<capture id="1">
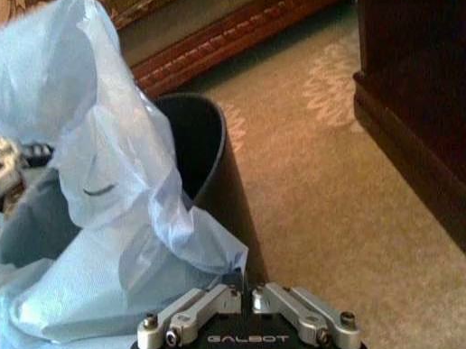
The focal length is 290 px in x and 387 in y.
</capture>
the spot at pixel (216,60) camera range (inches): 33.8
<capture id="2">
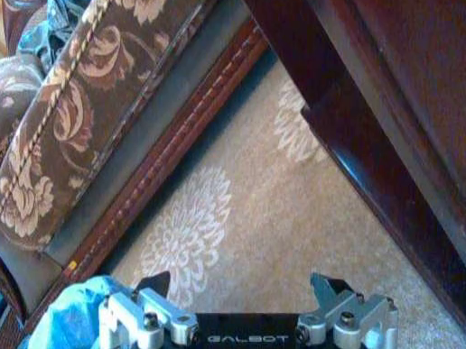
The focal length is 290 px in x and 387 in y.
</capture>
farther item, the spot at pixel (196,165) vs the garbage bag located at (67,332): spot at pixel (196,165)
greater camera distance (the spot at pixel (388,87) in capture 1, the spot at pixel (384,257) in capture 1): spot at pixel (388,87) in capture 1
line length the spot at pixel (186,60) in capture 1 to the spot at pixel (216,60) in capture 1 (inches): 3.4
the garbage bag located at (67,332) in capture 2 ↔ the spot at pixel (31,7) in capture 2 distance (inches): 62.6
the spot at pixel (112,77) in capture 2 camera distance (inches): 29.4
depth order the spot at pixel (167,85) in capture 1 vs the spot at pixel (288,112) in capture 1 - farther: spot at pixel (167,85) in capture 1
